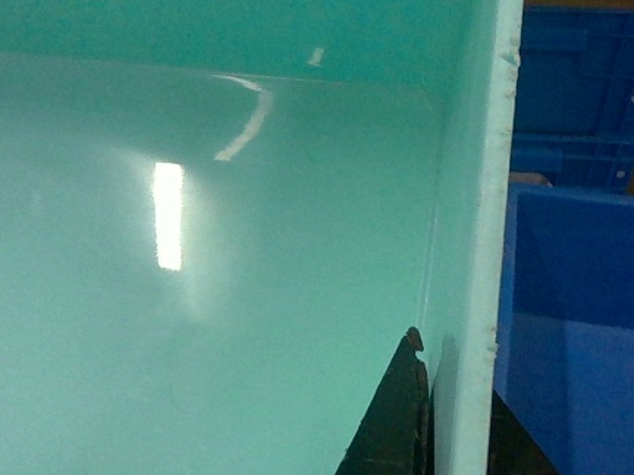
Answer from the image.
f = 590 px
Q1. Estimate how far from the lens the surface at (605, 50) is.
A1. About 24.9 inches.

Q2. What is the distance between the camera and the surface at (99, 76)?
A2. Roughly 7.9 inches from the viewpoint.

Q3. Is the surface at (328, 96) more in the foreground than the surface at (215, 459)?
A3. no

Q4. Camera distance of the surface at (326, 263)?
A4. About 6.8 inches.

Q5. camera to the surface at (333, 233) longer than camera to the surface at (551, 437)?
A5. no

